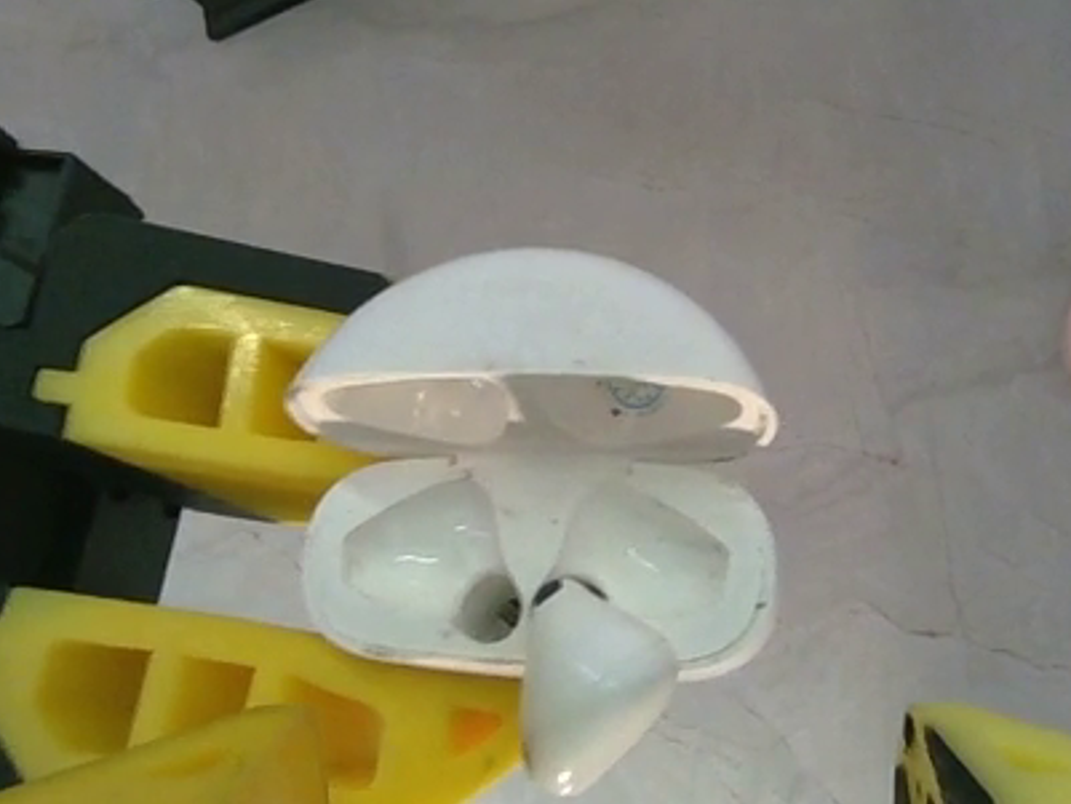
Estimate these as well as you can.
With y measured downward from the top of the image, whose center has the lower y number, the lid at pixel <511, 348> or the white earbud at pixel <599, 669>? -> The lid.
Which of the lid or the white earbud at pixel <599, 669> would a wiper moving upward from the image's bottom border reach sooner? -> The white earbud.
